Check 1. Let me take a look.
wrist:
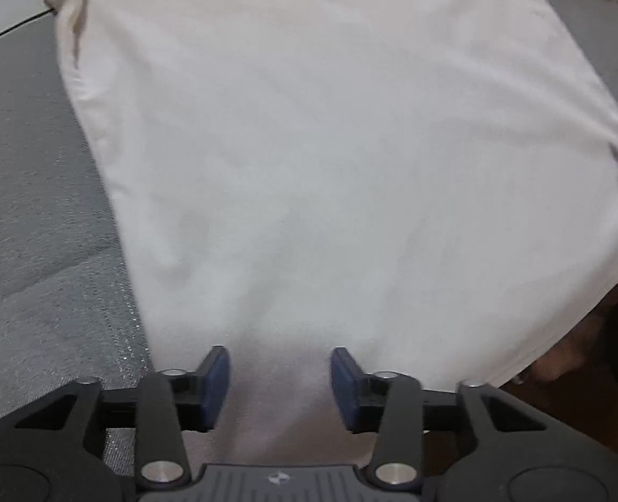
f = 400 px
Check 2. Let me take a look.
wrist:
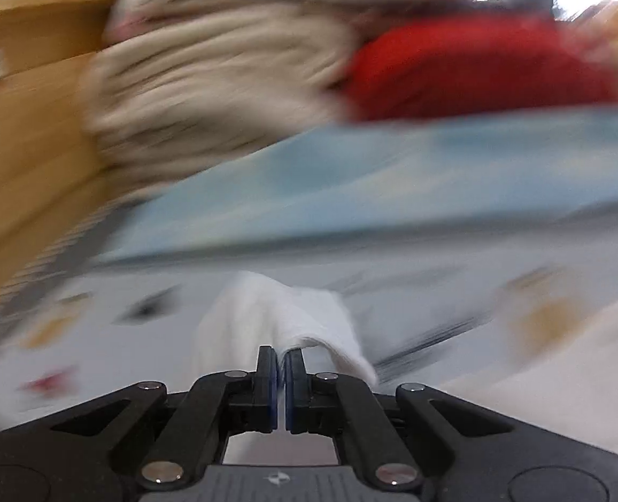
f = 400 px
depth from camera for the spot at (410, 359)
Roughly 37.5 cm
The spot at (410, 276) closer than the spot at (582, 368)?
No
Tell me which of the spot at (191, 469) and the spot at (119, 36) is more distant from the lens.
The spot at (119, 36)
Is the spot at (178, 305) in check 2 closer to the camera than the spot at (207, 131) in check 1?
No
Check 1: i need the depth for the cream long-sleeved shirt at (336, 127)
Roughly 22.1 cm
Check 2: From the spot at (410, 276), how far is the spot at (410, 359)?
Roughly 13.8 cm
